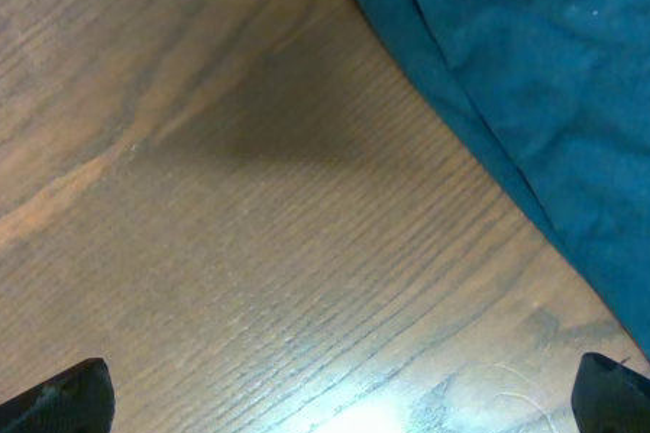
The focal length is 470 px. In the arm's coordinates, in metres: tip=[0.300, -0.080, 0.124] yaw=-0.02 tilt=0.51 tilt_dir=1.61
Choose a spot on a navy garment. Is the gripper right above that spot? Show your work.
Navy garment: pixel (633, 112)
Where the gripper would land: (347, 318)
Offset right in the image ≈ 0.139 m
Offset up in the image ≈ 0.102 m
Image right, in the arm's axes = (cos(yaw), sin(yaw)) = (cos(-0.02), sin(-0.02)) = (1.000, -0.020)
Image up, in the arm's axes = (-sin(yaw), cos(yaw)) = (0.020, 1.000)
Move = offset right * image right + offset up * image up = 0.139 * (1.000, -0.020) + 0.102 * (0.020, 1.000) = (0.141, 0.099) m
New position = tip + move = (0.300, -0.080) + (0.141, 0.099) = (0.441, 0.019) m
Distance to move = sqrt(0.141^2 + 0.099^2) = 0.172 m
Lined up (within 0.02 m)? 0.172 >= 0.02, so no
